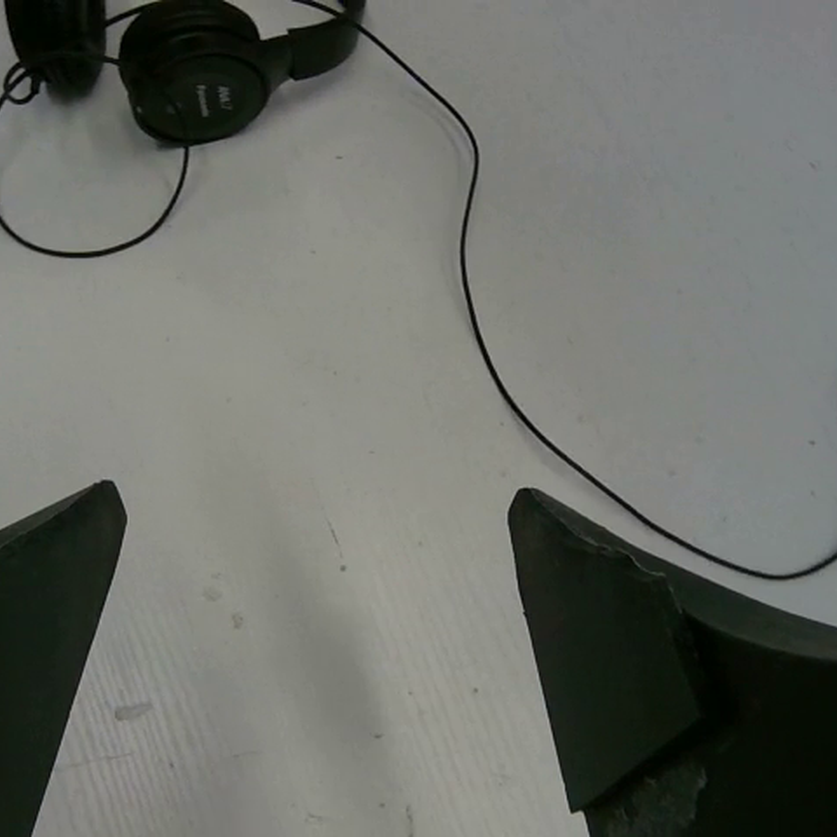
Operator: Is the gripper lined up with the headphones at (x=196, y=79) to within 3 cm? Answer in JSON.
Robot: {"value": false}
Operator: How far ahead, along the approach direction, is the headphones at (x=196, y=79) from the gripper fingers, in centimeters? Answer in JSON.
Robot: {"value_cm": 23.5}
